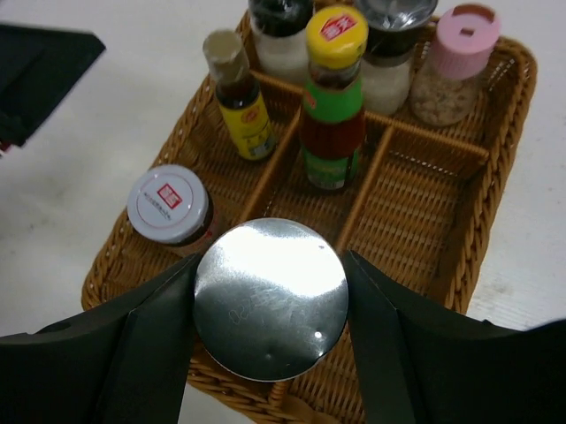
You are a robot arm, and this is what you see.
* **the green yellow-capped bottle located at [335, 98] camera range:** 21.7 cm
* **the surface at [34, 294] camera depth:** 36.4 cm
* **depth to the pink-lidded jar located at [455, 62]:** 27.5 cm
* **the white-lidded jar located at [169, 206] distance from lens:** 26.6 cm
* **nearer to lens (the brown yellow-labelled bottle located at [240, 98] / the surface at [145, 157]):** the brown yellow-labelled bottle located at [240, 98]
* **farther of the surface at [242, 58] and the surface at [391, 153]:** the surface at [391, 153]
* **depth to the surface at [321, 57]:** 18.6 cm
